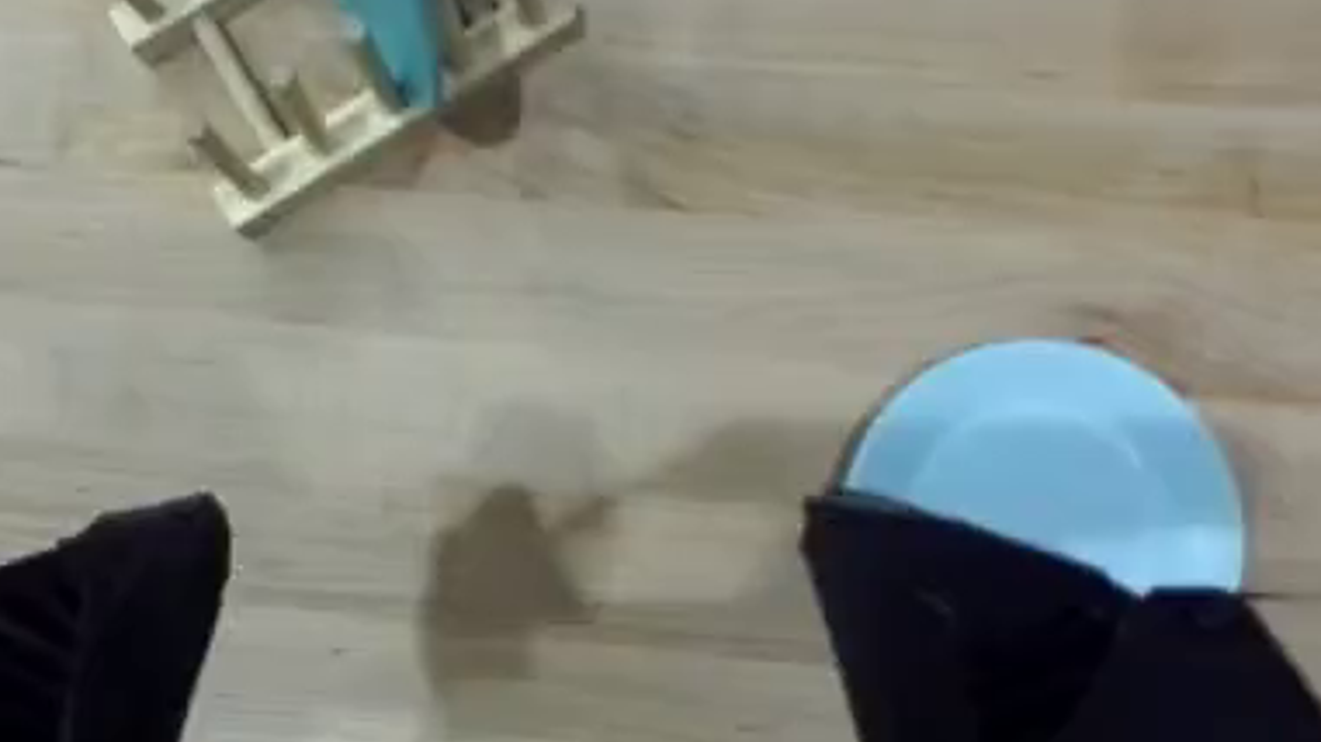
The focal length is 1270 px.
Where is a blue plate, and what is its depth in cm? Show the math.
Pixel: (1048, 462)
Endpoints: (897, 392), (1243, 515)
Size in the image = sqrt((1243 - 897)^2 + (515 - 392)^2) = 367 px
Physical size ≈ 10.4 cm
Depth = focal length * physical size / size in the image = 1270 * 10.4 / 367 = 36.0 cm
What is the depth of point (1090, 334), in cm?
38.5
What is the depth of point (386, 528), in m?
0.397
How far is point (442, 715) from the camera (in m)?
0.391
